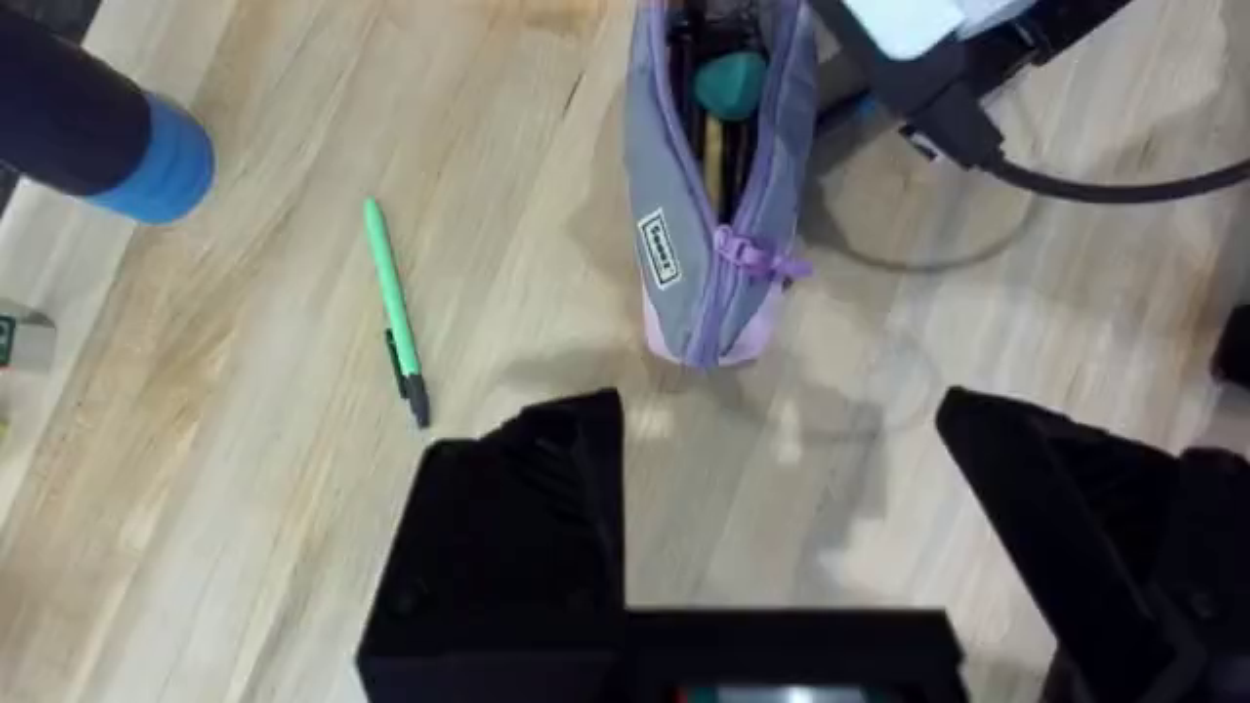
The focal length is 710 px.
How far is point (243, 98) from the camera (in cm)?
45.6
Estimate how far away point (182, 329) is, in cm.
44.4
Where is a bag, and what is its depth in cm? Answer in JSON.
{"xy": [717, 266], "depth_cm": 34.3}
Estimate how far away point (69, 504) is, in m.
0.44
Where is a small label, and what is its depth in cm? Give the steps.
Pixel: (653, 227)
Edges: (649, 216), (670, 283)
Size in the image = sqrt((670 - 649)^2 + (283 - 216)^2) = 70 px
Actual size ≈ 3.8 cm
Depth = focal length * actual size / size in the image = 710 * 3.8 / 70 = 38.5 cm
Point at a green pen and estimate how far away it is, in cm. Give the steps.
Pixel: (401, 344)
Edges: (366, 201), (421, 426)
Size in the image = sqrt((421 - 366)^2 + (426 - 201)^2) = 232 px
Actual size ≈ 14.3 cm
Depth = focal length * actual size / size in the image = 710 * 14.3 / 232 = 43.8 cm
